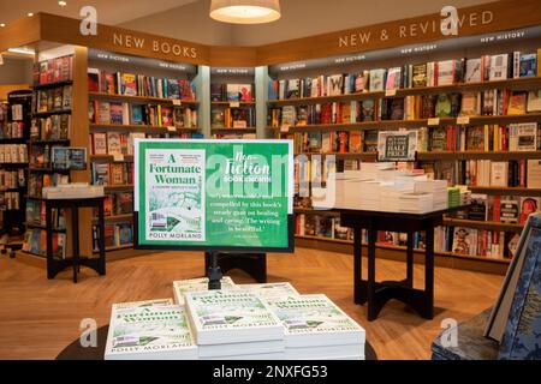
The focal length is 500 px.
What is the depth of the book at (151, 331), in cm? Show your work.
Endpoints: (105, 348), (197, 347)
Physical size ≈ 23.8 cm
Size in pixels = √((197 − 105)² + (348 − 347)²) = 92 px
Distance = focal length × physical size ÷ size in pixels = 500 × 23.8 ÷ 92 = 129.3 cm
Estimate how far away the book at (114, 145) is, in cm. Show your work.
Endpoints: (113, 132), (115, 155)
Physical size ≈ 29.2 cm
Size in pixels = √((115 − 113)² + (155 − 132)²) = 23 px
Distance = focal length × physical size ÷ size in pixels = 500 × 29.2 ÷ 23 = 634.8 cm
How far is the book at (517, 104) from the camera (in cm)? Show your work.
Endpoints: (516, 92), (516, 114)
Physical size ≈ 23.5 cm
Size in pixels = 114 − 92 = 22 px
Distance = focal length × physical size ÷ size in pixels = 500 × 23.5 ÷ 22 = 534.1 cm
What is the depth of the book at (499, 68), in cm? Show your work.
Endpoints: (498, 54), (498, 80)
Physical size ≈ 27.4 cm
Size in pixels = 80 − 54 = 26 px
Distance = focal length × physical size ÷ size in pixels = 500 × 27.4 ÷ 26 = 526.9 cm
